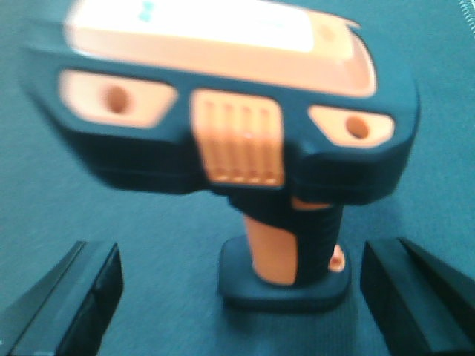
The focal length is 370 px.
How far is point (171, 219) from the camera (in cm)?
27.3
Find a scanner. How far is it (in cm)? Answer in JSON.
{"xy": [245, 110], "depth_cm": 8.9}
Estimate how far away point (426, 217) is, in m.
0.247
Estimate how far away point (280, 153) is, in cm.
8.6
